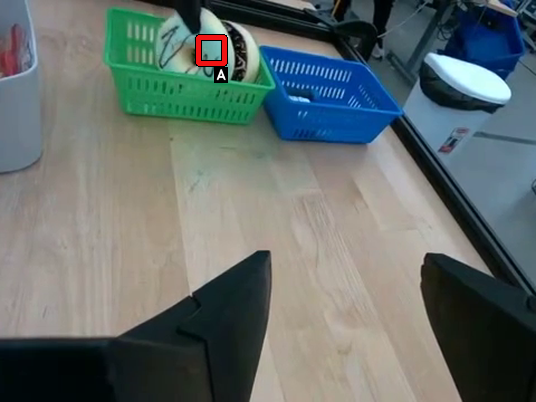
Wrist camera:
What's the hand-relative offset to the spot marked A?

left 0.105 m, up 0.072 m and forward 0.275 m

